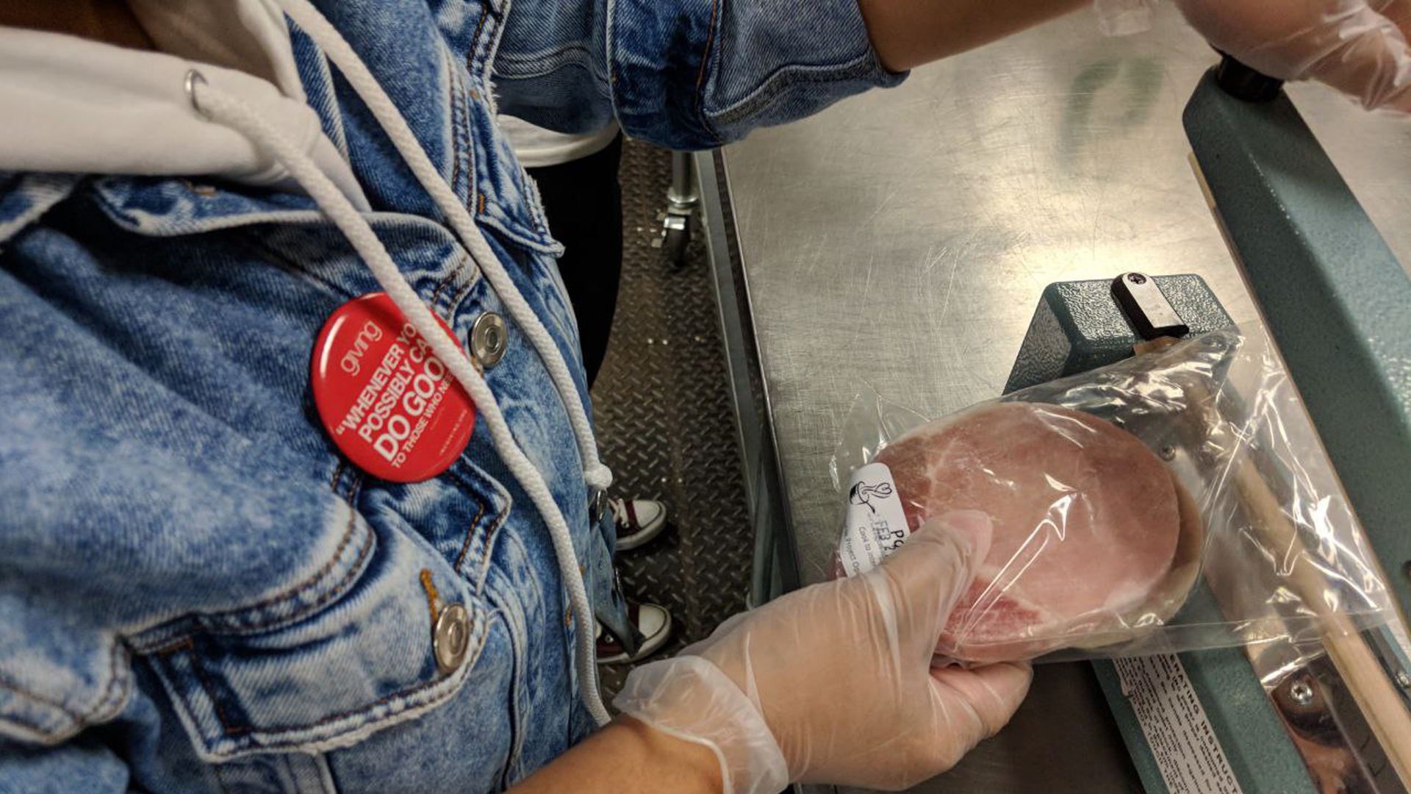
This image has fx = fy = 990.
Query: width check, the clear plastic bag vs 10 inches: is it wider
Return a boolean.
Result: False
Query: How wide is the clear vinyl glove at (840, 677), for grasping purposes? Reply in plain English.
Result: 3.7 inches
Query: What's the slice of ham at (1049, 527)'s width? Reply in plain English.
Result: Best guess: 5.3 inches.
Query: Find the real distance, not the image one, between the slice of ham at (1049, 527) and the clear vinyl glove at (840, 677). Reply in plain English.
Result: Looks like 5.1 inches.
